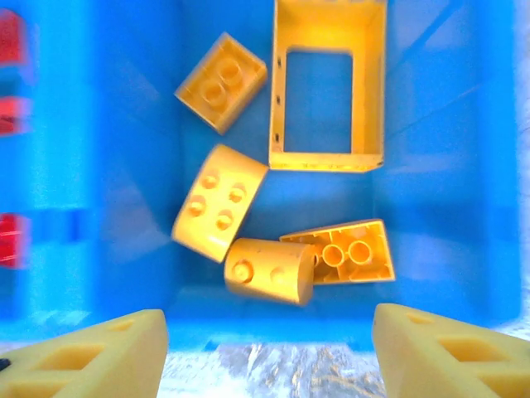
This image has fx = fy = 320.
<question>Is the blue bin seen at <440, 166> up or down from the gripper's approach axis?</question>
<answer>Up.</answer>
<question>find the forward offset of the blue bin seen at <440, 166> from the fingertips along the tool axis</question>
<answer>0.056 metres.</answer>
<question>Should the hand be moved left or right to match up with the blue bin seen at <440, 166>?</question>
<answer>Right.</answer>
